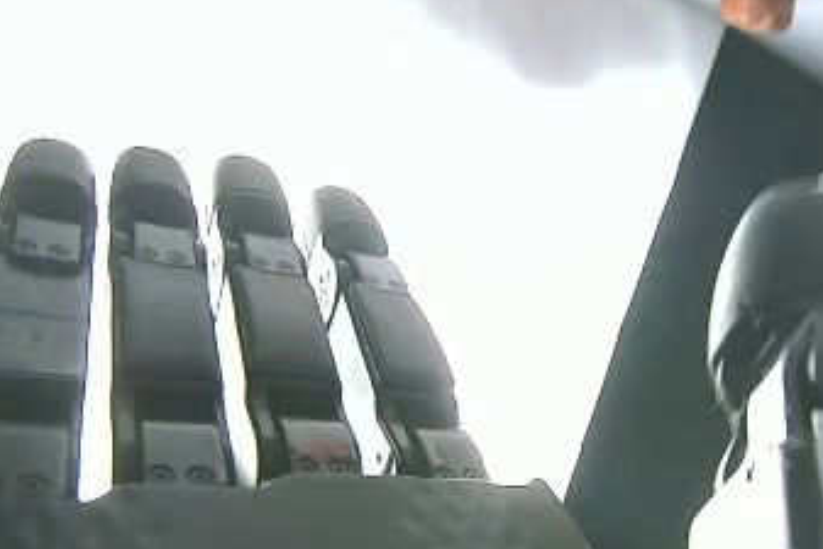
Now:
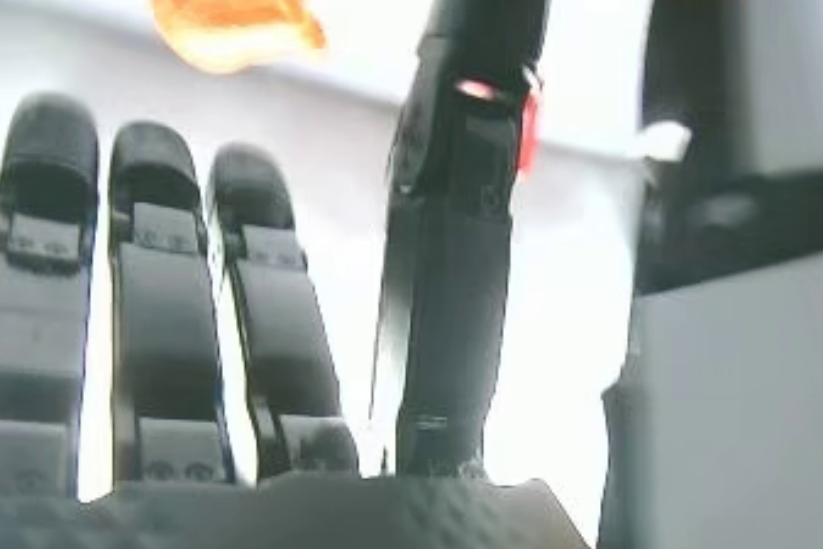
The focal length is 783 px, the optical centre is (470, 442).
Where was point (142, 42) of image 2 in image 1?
out of view
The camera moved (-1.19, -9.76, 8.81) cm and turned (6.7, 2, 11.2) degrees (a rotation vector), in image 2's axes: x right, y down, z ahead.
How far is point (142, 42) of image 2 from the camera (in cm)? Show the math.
In image 1: out of view, so can't triangulate
Estimated depth: about 30.9 cm
